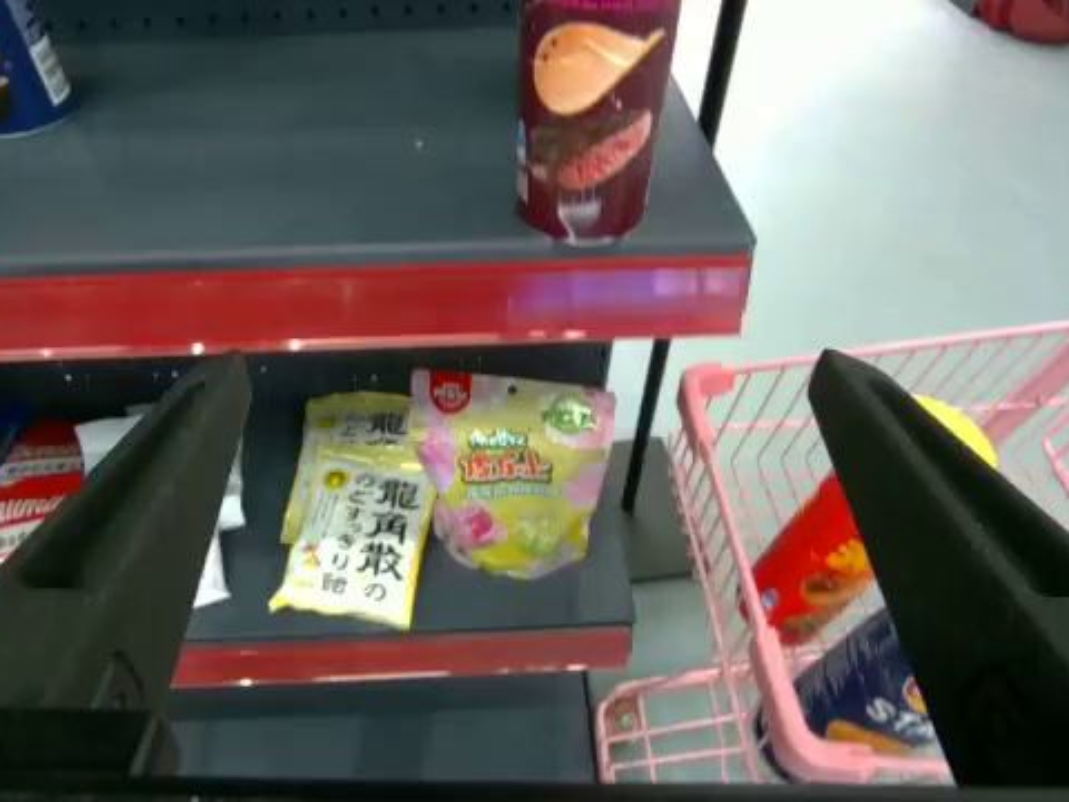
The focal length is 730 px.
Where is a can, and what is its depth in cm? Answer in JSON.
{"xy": [597, 43], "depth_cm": 27.8}
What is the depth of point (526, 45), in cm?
30.3
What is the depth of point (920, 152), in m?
2.33
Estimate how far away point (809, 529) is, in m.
0.47
